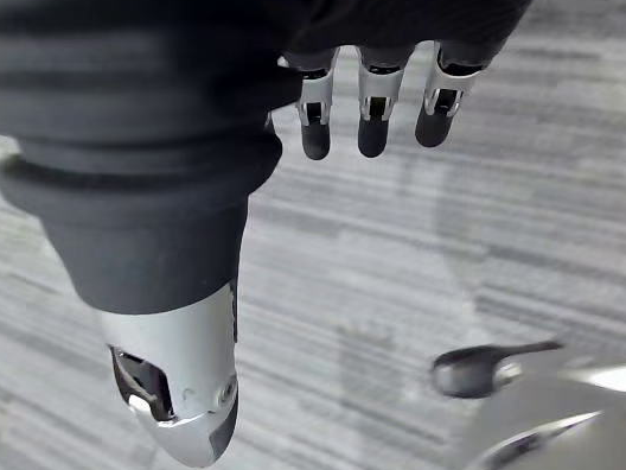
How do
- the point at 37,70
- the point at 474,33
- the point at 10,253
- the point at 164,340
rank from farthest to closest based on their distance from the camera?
the point at 10,253 → the point at 474,33 → the point at 164,340 → the point at 37,70

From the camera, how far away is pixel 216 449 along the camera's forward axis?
0.087 m

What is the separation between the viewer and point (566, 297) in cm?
49.4

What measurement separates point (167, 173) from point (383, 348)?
559 millimetres

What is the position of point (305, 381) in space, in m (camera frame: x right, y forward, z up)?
(-0.012, 0.590, -0.241)

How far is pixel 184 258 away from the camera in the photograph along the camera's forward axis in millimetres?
60

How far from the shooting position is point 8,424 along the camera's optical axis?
30.15 inches

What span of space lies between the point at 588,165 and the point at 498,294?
9.13 inches

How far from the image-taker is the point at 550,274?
50.6 centimetres

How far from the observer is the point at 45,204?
2.01 inches

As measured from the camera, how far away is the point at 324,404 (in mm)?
578

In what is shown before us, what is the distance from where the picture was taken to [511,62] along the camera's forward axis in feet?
1.911

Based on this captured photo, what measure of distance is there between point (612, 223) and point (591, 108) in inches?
7.07

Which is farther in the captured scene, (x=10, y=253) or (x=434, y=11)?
(x=10, y=253)

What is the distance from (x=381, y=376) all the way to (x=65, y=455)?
0.645 metres

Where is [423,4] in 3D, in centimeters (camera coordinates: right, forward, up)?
(2.3, 7.2, 4.7)

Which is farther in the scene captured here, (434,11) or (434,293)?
(434,293)

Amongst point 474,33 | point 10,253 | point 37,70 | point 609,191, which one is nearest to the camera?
point 37,70

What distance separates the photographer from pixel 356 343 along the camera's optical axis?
57.6cm

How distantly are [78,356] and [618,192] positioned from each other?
0.994 meters

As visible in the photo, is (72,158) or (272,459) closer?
(72,158)

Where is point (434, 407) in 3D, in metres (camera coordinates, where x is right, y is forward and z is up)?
(0.179, 0.525, -0.254)

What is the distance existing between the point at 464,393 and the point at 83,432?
2.327 ft
